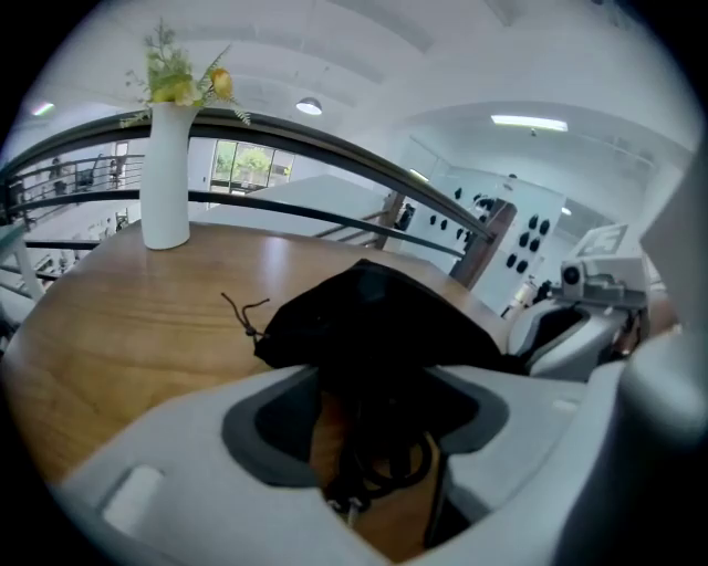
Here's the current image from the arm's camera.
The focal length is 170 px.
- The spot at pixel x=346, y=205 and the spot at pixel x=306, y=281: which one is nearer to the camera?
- The spot at pixel x=306, y=281.
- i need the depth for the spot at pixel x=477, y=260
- 1114 millimeters.
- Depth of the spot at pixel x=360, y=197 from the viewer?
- 2046 millimeters.
